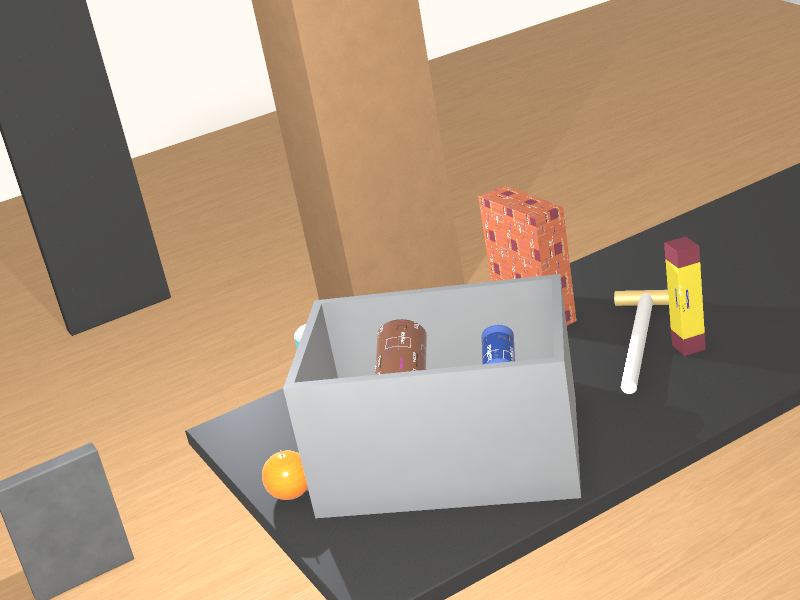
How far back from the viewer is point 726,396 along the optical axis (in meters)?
1.793

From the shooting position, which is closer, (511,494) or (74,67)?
(511,494)

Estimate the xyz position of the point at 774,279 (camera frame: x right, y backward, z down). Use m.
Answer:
(0.666, -2.096, -0.036)

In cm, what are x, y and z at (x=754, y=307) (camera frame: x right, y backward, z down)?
(60.8, -202.0, 1.3)

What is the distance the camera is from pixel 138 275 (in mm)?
4303

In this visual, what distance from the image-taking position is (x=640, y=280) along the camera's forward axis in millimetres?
2180

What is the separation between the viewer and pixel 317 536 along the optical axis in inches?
65.18

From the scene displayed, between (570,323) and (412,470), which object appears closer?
(412,470)

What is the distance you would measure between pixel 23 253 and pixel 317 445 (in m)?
3.786

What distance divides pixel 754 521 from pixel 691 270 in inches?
42.83

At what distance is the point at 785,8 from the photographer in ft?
21.175

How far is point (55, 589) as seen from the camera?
290.2 cm

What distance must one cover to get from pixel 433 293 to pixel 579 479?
359mm

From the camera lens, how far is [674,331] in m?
1.928

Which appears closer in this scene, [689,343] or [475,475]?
[475,475]

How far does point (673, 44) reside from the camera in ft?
20.369

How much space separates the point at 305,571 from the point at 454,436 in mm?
277
